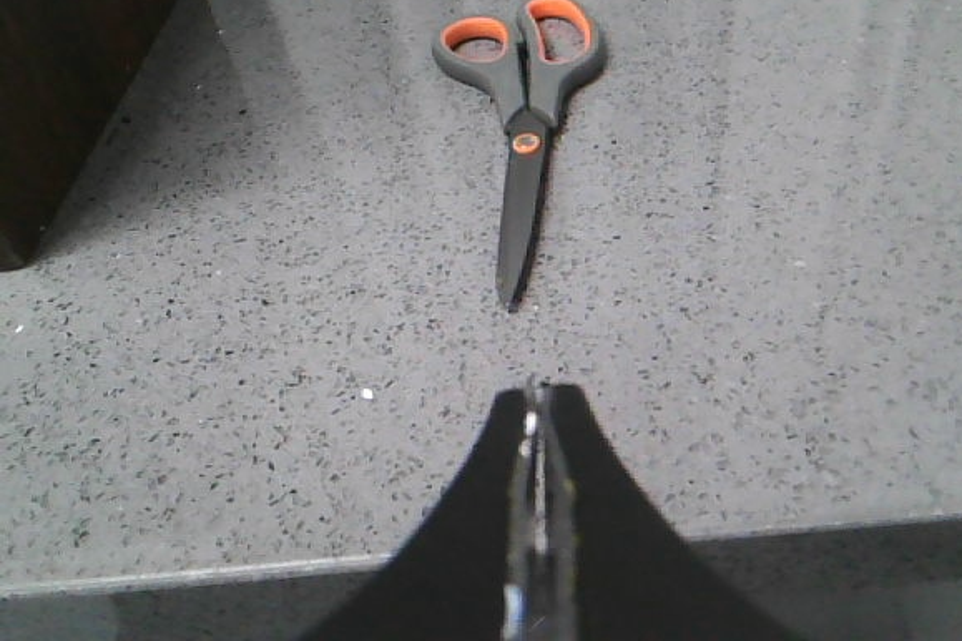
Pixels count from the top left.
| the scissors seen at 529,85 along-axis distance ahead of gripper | 253 mm. |
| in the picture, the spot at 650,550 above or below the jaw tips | Below. |
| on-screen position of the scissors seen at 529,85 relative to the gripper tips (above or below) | Above. |
